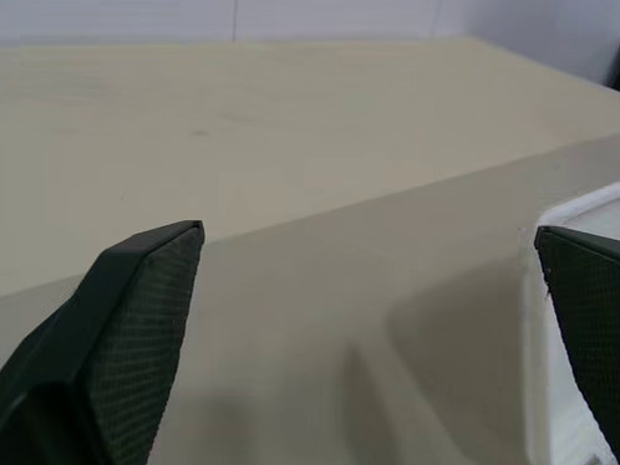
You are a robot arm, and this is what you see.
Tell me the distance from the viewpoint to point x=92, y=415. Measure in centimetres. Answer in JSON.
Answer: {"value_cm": 6.2}
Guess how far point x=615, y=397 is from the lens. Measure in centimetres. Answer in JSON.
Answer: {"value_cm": 7.3}
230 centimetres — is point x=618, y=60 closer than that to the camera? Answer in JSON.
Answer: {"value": true}
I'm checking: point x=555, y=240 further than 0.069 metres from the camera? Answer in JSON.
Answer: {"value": true}
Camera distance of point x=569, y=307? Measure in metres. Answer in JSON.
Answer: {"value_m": 0.087}
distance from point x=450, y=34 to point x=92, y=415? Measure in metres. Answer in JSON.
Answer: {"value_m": 0.864}
